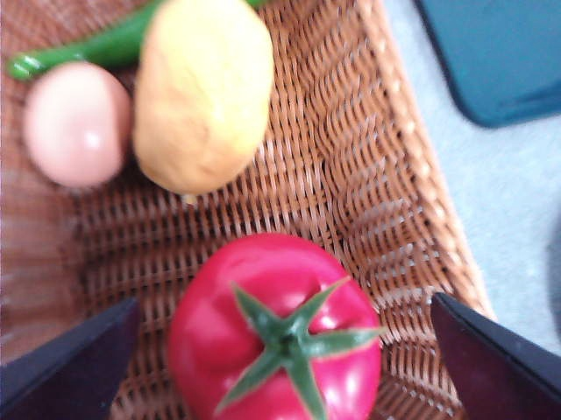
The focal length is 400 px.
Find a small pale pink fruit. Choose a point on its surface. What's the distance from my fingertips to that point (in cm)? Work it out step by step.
Where the fingertips would meet: at (290, 305), depth ≈ 12.3 cm
Small pale pink fruit: at (78, 122), depth ≈ 17.1 cm
Forward = object depth - fingertip depth = 17.1 - 12.3 = 4.8 cm
Right of the fingertips ≈ -9.0 cm
Down from the fingertips ≈ -6.7 cm
Straight-line distance = √(forward² + right² + down²) = √(4.8² + (-9.0)² + (-6.7)²) = 12.2 cm
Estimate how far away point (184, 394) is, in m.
0.134
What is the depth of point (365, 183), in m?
0.199
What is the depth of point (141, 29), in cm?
20.0
